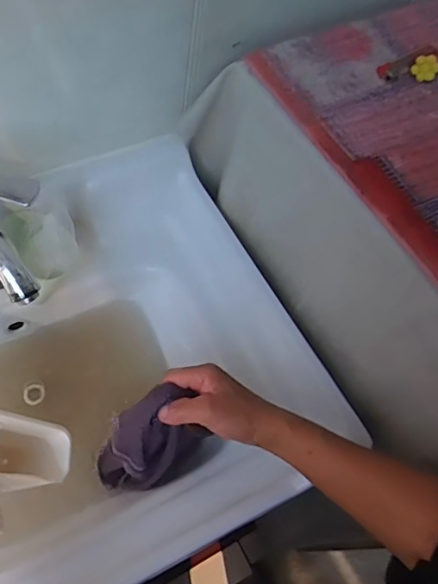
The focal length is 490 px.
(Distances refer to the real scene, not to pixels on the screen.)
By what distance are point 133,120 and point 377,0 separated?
14.98 inches

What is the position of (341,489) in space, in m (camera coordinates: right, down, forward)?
(0.099, 0.164, 0.420)

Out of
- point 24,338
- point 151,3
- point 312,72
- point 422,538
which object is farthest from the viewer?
point 24,338

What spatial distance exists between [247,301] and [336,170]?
0.19 meters

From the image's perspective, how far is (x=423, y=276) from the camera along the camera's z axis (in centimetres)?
45.2

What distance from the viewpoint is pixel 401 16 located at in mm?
675

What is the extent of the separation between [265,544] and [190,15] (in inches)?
41.27

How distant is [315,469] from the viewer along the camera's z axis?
1.415 ft

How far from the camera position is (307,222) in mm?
564

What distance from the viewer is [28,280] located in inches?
19.40

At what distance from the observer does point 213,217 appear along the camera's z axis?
0.68 m

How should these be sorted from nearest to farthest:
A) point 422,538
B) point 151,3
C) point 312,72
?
point 422,538 → point 151,3 → point 312,72

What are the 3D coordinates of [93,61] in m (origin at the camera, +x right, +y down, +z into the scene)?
(-0.139, -0.254, 0.534)

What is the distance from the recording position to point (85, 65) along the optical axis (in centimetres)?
53.3

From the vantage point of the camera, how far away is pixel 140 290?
0.67 m

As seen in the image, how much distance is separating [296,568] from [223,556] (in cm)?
25.7

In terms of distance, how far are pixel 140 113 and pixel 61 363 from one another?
34.2cm

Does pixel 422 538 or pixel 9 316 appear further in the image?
pixel 9 316

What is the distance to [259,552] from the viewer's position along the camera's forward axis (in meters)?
1.11

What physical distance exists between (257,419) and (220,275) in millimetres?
240

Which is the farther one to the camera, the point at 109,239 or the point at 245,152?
the point at 109,239

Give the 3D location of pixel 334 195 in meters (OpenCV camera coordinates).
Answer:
(0.114, -0.097, 0.514)
